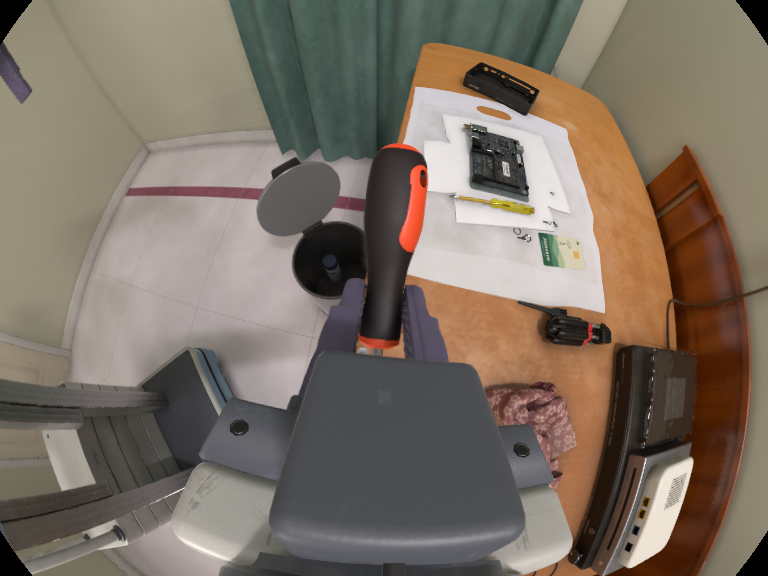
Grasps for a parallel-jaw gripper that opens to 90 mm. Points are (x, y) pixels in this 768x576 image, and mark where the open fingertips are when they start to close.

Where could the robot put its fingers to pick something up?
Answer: [[571, 355], [573, 317]]

